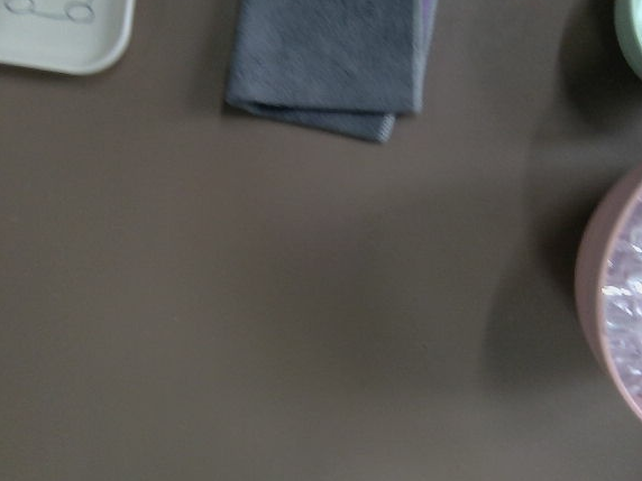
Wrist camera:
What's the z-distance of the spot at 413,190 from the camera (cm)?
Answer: 36.2 centimetres
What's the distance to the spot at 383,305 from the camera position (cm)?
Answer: 37.1 centimetres
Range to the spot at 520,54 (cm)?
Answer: 35.1 centimetres
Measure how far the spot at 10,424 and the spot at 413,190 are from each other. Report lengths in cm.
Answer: 34.2 centimetres
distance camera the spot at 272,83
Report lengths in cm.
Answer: 34.6 centimetres
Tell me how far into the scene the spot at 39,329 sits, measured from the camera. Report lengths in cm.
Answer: 37.5 centimetres
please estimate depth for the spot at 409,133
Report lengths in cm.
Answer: 35.8 centimetres
